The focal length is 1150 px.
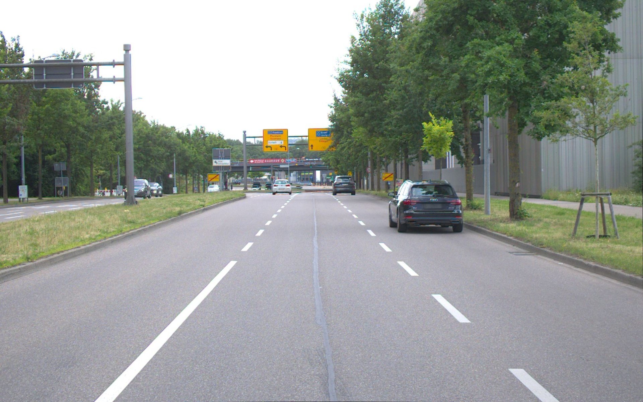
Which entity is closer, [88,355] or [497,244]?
[88,355]

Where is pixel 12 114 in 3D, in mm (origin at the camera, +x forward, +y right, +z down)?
(66478, -17771, -4722)

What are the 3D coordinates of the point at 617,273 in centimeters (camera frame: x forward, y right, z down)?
(1788, 464, 118)

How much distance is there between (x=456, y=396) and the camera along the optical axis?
8005 millimetres

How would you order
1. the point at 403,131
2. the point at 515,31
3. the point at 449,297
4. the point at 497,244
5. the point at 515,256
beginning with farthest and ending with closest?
the point at 403,131
the point at 515,31
the point at 497,244
the point at 515,256
the point at 449,297

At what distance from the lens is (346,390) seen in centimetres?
825

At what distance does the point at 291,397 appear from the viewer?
789 cm

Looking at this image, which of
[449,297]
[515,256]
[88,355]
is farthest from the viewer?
[515,256]

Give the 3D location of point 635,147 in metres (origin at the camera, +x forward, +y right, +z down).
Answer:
(63.86, 17.59, -2.73)

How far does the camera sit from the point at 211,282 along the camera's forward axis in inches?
649

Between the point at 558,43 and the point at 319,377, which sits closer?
the point at 319,377

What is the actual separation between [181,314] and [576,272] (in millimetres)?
8221

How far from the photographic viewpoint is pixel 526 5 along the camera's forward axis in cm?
3346

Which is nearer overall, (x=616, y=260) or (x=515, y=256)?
(x=616, y=260)

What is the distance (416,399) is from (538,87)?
25.2 meters

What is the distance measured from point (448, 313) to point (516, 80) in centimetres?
1866

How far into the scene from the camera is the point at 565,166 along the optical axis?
63.9 meters

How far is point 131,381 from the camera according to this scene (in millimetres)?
8528

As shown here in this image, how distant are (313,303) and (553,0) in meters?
21.3

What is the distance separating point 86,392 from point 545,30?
2645 centimetres

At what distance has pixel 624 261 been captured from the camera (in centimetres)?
1855

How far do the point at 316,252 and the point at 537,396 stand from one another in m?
15.2

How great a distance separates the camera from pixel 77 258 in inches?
818
